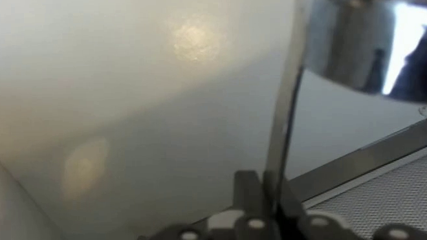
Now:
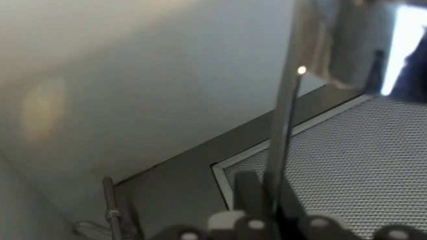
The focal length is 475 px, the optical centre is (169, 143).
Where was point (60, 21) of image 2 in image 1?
[106, 85]
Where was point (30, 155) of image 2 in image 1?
[68, 212]
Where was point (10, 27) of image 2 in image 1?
[60, 90]
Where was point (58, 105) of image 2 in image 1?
[99, 164]
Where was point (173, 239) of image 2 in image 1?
on the gripper
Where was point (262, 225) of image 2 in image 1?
on the gripper
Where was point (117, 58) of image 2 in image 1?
[157, 121]
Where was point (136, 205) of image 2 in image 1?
out of view
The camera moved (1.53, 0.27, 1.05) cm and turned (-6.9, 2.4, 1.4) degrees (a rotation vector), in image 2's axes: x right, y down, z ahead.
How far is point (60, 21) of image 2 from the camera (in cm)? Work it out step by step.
In image 1: (106, 85)
Lens distortion: small
With the camera's turn undone = (106, 85) rotated by (6.9, -2.4, -1.4) degrees = (82, 27)
Parallax in x = 82 - 60 = 22 px
Pixels from centre = 82 - 169 = -87 px
Depth = (focal length × move right - pixels from centre × move ahead) / parallax = (475 × 1.53 - (-87) × 1.05) / 22 = (726.75 - (-91.35)) / 22 = 818.1 / 22 = 37.2 cm
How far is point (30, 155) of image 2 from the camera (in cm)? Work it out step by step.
In image 1: (68, 212)
Lens distortion: small
With the camera's turn undone = (68, 212) rotated by (6.9, -2.4, -1.4) degrees = (49, 157)
Parallax in x = 49 - 30 = 19 px
Pixels from centre = 49 - 169 = -120 px
Depth = (focal length × move right - pixels from centre × move ahead) / parallax = (475 × 1.53 - (-120) × 1.05) / 19 = (726.75 - (-126)) / 19 = 852.75 / 19 = 44.9 cm
